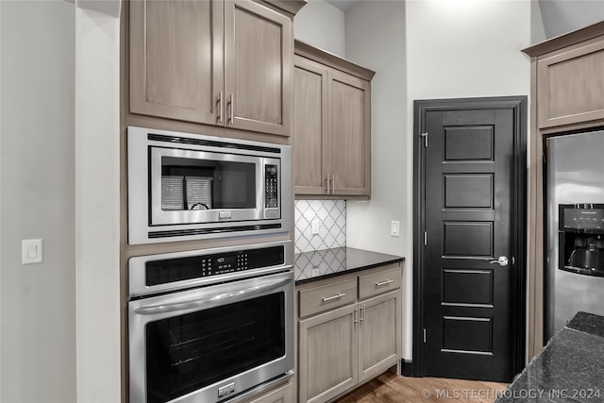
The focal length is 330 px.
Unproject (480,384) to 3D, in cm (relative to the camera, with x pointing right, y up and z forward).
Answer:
(137, -140, 253)

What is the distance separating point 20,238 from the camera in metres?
1.50

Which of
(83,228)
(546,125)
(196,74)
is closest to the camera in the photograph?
(83,228)

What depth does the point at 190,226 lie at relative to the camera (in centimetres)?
152

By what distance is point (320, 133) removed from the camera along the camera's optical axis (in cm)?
252

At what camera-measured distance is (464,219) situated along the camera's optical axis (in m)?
2.58

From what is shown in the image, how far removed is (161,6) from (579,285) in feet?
8.67

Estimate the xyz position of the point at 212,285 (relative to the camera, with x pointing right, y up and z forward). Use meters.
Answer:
(-0.43, -0.40, 1.58)

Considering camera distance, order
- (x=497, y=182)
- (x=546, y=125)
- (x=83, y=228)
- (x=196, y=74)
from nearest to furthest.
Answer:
(x=83, y=228), (x=196, y=74), (x=546, y=125), (x=497, y=182)

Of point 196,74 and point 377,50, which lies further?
point 377,50

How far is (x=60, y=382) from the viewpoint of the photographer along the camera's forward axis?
1602 millimetres

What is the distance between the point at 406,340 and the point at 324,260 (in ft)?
3.22

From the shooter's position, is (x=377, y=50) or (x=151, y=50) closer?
(x=151, y=50)

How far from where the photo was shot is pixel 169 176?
1.47 m

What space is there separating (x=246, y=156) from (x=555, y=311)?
210 cm

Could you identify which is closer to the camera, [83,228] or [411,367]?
[83,228]

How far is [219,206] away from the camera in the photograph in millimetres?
1625

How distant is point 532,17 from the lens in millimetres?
2482

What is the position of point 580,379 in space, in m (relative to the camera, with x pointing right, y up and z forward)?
(0.62, -0.40, 0.74)

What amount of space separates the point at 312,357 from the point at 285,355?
0.88ft

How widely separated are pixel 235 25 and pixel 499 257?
7.98 feet

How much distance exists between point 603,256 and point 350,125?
1829 millimetres

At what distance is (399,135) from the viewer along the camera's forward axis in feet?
9.00
